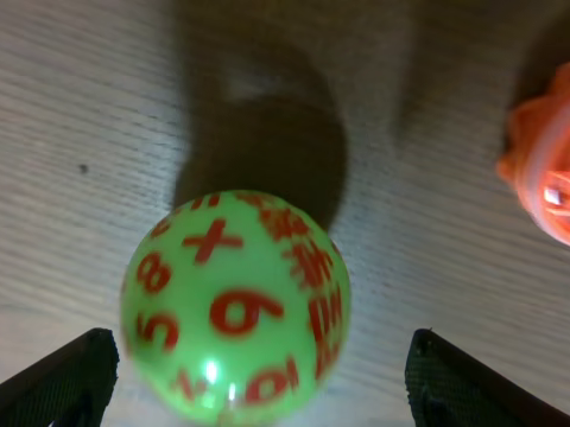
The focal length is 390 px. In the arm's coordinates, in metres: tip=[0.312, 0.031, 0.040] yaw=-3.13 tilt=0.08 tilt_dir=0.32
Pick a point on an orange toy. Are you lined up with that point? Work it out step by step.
Orange toy: at (564, 166)
Going straight down, the gripper lands at: (250, 350)
Offset right in the image ≈ 0.076 m
Offset up in the image ≈ 0.041 m
Image right, in the arm's axes = (cos(yaw), sin(yaw)) = (cos(-3.13), sin(-3.13)) = (-1.000, -0.012)
Image up, in the arm's axes = (-sin(yaw), cos(yaw)) = (0.012, -1.000)
Move = offset right * image right + offset up * image up = 0.076 * (-1.000, -0.012) + 0.041 * (0.012, -1.000) = (-0.076, -0.042) m
Target = tip + move = (0.312, 0.031) + (-0.076, -0.042) = (0.236, -0.011) m
Length of the move = sqrt((-0.076)^2 + (-0.042)^2) = 0.087 m
Lined up (within 0.02 m)? 0.087 >= 0.02, so no
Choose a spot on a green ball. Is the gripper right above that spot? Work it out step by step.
Green ball: at (234, 301)
Going straight down, the gripper lands at: (250, 350)
Offset right in the image ≈ -0.004 m
Offset up in the image ≈ 0.019 m
Image right, in the arm's axes = (cos(yaw), sin(yaw)) = (cos(-3.13), sin(-3.13)) = (-1.000, -0.012)
Image up, in the arm's axes = (-sin(yaw), cos(yaw)) = (0.012, -1.000)
Move = offset right * image right + offset up * image up = -0.004 * (-1.000, -0.012) + 0.019 * (0.012, -1.000) = (0.004, -0.019) m
Target = tip + move = (0.312, 0.031) + (0.004, -0.019) = (0.316, 0.012) m
Length of the move = sqrt(0.004^2 + (-0.019)^2) = 0.019 m
Lined up (within 0.02 m)? 0.019 < 0.02, so yes
